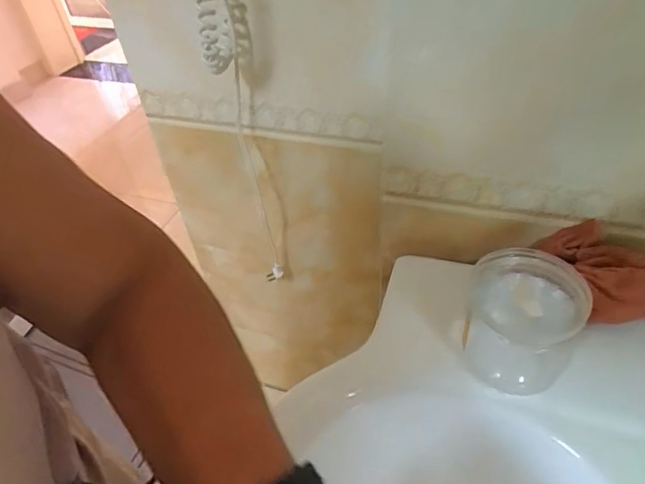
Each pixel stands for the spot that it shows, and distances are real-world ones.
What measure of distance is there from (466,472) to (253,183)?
575 mm

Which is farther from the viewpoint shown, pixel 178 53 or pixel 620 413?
pixel 178 53

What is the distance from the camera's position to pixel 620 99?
1.410ft

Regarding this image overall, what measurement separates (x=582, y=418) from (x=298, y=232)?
0.57 metres

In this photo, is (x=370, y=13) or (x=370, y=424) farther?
(x=370, y=13)

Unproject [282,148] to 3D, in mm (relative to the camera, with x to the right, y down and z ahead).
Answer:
(-66, -153, 733)

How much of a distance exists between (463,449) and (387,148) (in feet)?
1.40

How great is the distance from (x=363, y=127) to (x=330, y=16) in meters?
0.19

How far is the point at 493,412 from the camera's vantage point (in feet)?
1.44

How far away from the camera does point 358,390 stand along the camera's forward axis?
0.47 m

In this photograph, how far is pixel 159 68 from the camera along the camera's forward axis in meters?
0.72

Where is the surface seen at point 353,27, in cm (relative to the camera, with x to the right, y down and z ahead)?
(4.9, -33.7, 70.0)

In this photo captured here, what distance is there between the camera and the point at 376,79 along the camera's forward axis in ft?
2.59

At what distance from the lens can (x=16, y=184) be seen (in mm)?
233

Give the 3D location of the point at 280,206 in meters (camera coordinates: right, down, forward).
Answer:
(-0.080, -0.067, 0.847)

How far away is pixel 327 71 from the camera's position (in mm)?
818

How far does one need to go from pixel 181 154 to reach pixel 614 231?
2.290 ft

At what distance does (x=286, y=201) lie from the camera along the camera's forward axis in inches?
32.61

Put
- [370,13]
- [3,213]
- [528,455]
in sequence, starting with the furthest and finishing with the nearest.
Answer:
[370,13], [528,455], [3,213]

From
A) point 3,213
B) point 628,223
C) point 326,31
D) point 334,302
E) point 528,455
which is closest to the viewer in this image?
point 3,213

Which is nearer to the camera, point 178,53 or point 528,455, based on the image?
point 528,455

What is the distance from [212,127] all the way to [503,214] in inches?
19.15

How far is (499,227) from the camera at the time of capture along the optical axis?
573 millimetres
